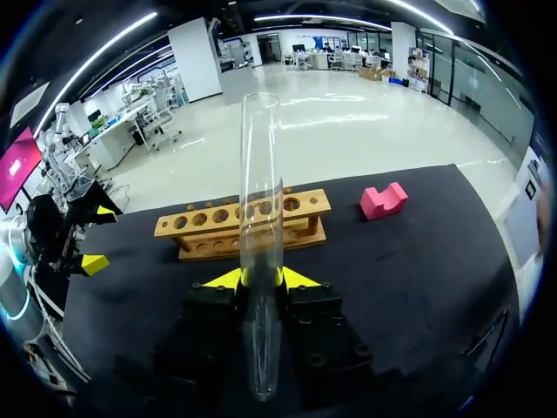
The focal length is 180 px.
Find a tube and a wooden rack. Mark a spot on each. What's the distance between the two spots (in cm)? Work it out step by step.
Tube: at (262, 248), depth ≈ 9.3 cm
Wooden rack: at (205, 231), depth ≈ 21.8 cm
Difference across the image ≈ 7.4 cm
Depth difference = 21.8 - 9.3 = 12.5 cm
Straight-line distance = sqrt(difference across the image^2 + depth difference^2) = sqrt(7.4^2 + 12.5^2) = 14.5 cm
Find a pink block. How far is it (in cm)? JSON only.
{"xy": [378, 205], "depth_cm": 25.3}
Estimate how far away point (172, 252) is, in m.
0.293
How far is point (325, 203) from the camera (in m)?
0.215
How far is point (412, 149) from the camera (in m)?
1.692
